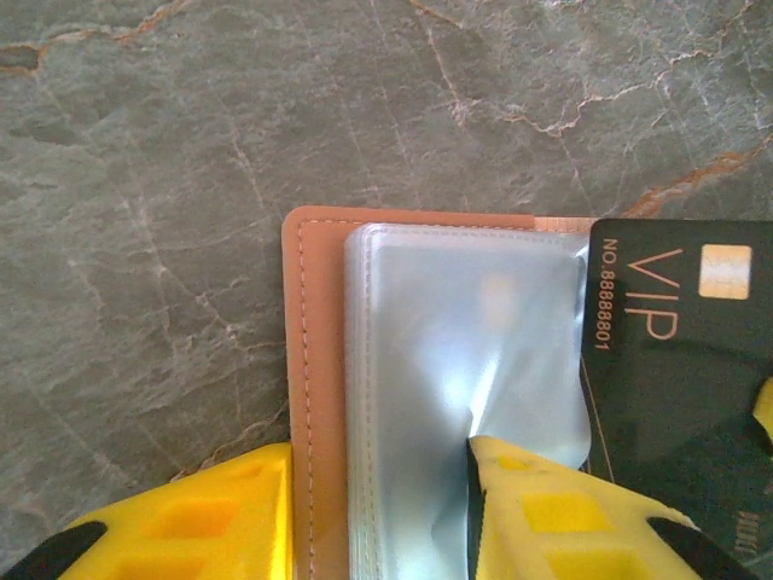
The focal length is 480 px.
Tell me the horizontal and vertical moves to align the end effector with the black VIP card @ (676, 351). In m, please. right by 0.061 m, up by 0.018 m
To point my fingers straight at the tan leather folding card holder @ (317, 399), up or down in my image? up
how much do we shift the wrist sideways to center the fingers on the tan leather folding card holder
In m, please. left by 0.014 m
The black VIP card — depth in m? 0.098 m
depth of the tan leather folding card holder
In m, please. 0.093 m
